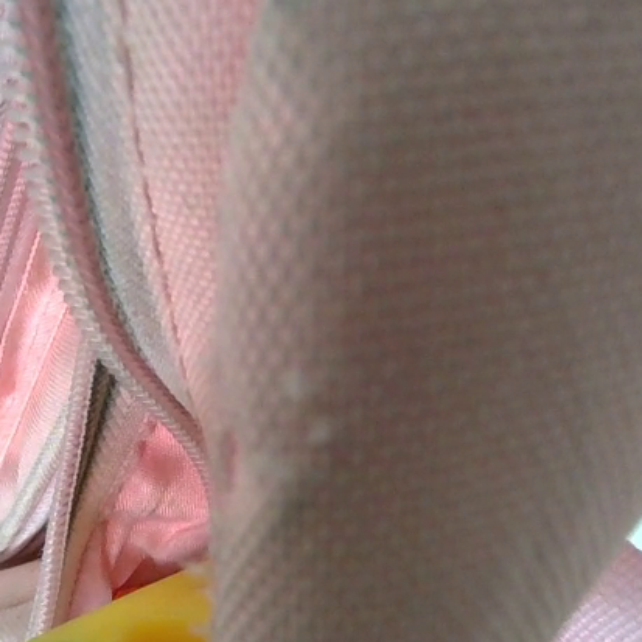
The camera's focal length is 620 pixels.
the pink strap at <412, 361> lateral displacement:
right: 0.011 metres
